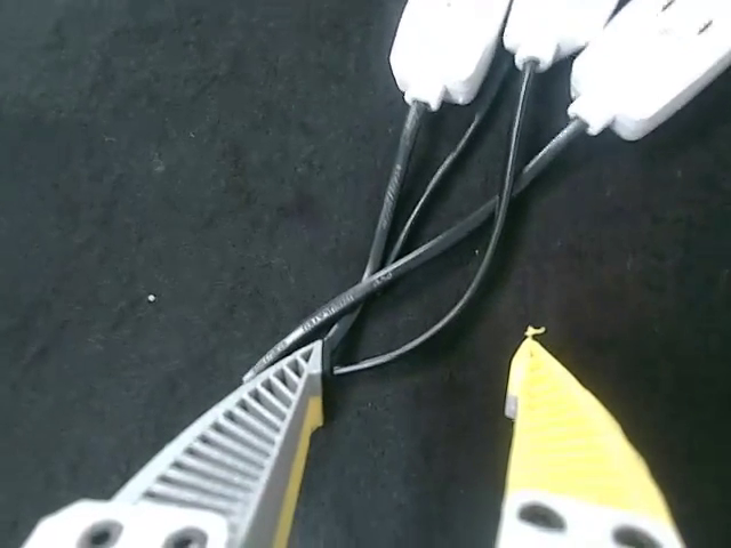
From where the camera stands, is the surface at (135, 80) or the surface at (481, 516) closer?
The surface at (481, 516).

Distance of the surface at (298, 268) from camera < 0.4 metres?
Yes.

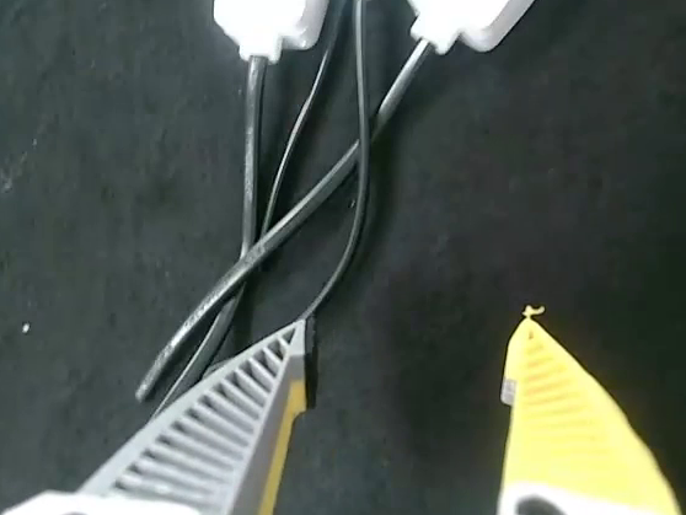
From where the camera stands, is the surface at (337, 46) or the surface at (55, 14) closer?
The surface at (337, 46).

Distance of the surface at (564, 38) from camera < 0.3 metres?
Yes.

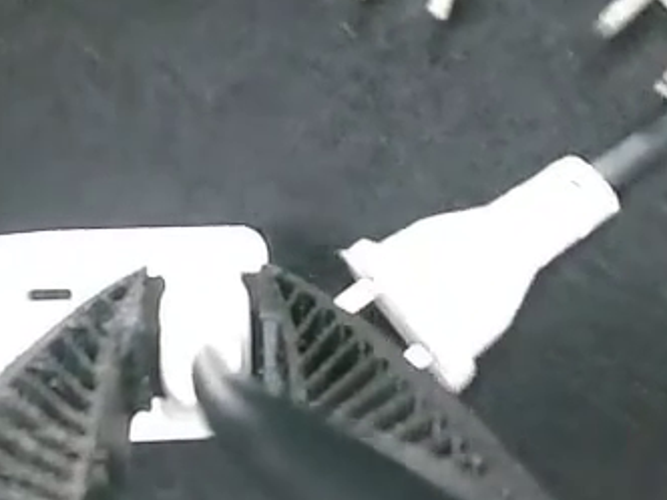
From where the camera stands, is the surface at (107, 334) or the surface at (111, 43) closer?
The surface at (107, 334).

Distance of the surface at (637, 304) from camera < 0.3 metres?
Yes.

